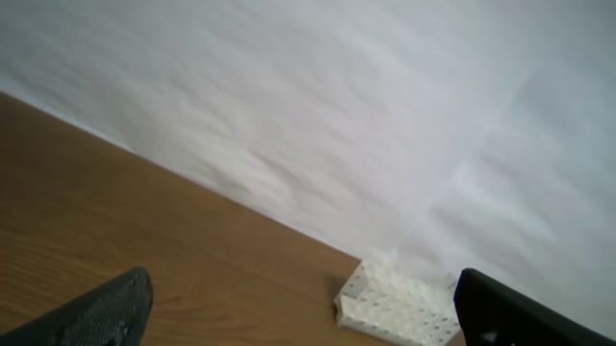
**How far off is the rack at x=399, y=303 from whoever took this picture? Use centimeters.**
45 cm

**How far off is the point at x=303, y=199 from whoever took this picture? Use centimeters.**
62 cm

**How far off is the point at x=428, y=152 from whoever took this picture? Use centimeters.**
58 cm

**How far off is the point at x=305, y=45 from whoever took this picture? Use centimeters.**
53 cm

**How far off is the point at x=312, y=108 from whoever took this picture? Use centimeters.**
56 cm

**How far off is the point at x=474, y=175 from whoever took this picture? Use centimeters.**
59 cm

